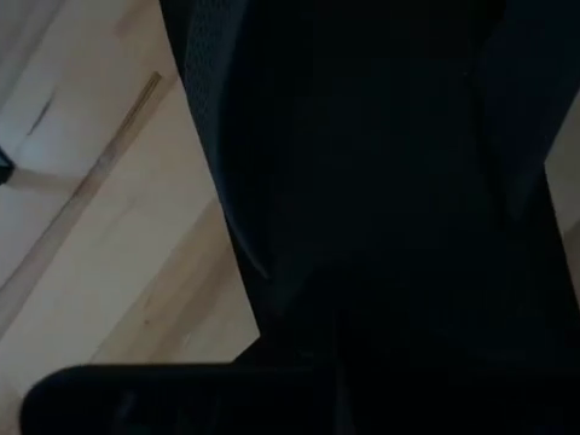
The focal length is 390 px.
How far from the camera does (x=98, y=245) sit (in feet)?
0.525

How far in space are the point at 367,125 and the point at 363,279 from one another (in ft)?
0.148

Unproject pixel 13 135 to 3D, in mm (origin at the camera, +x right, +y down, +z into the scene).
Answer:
(-123, -36, 175)

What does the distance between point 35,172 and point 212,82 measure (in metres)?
0.104

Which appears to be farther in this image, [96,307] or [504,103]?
[96,307]

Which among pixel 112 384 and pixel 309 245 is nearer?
pixel 112 384

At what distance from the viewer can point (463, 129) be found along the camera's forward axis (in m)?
0.107

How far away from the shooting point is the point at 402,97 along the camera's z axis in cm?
11.1

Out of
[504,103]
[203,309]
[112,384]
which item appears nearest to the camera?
[112,384]

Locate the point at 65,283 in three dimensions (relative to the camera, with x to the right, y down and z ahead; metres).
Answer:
(-0.094, 0.028, 0.164)

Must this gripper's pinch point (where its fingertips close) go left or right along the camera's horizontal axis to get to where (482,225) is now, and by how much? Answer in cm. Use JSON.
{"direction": "right", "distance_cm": 4.0}

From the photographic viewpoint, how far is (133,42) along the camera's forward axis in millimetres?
156

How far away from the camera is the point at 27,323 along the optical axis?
170 millimetres

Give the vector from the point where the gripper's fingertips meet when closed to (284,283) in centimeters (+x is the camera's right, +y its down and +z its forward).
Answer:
(-1.4, 0.0, 1.2)

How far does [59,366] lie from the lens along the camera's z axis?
6.49 inches

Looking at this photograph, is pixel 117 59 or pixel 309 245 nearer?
pixel 309 245

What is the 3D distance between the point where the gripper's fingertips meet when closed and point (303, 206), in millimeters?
27

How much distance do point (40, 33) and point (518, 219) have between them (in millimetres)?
200

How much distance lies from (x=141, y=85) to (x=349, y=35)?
0.086 m

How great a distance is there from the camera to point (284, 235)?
121mm

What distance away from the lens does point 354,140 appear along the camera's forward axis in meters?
0.115

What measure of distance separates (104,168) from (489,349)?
0.152 metres

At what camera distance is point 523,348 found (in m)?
0.103

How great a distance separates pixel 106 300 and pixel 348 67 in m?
0.127

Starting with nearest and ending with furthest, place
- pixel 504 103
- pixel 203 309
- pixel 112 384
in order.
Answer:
pixel 112 384
pixel 504 103
pixel 203 309

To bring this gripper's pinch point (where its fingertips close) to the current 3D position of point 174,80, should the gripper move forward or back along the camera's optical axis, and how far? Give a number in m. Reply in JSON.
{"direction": "forward", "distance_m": 0.041}

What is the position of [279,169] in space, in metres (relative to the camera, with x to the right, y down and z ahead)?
(-0.003, -0.015, 0.121)
